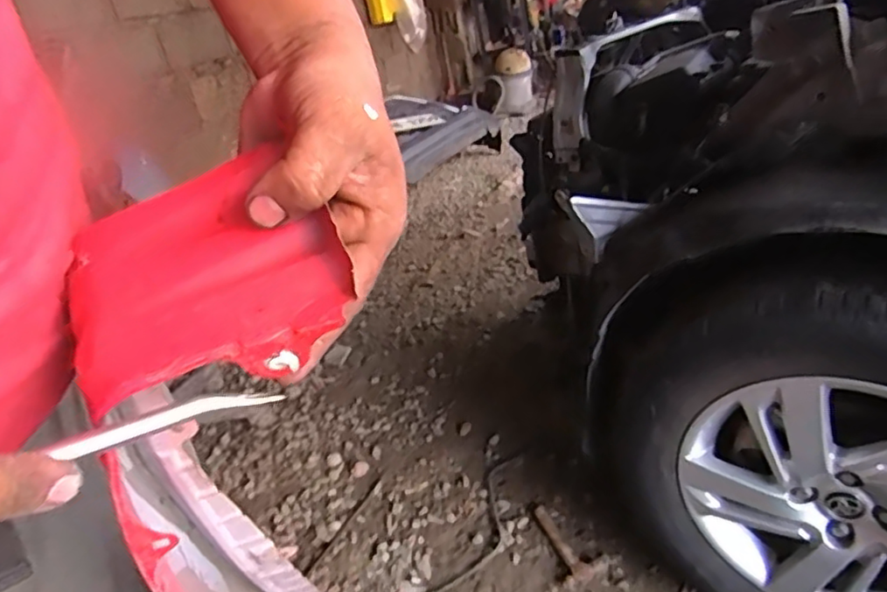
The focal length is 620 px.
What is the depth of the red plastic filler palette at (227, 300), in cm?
28.4
